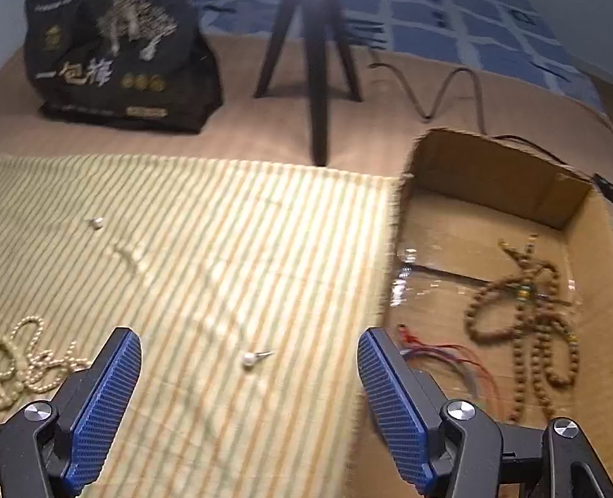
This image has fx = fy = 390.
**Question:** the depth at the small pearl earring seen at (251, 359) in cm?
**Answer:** approx. 23.1cm

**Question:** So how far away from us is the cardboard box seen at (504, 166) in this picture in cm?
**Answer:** approx. 27.6cm

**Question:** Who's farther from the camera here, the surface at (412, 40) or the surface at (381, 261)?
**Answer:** the surface at (412, 40)

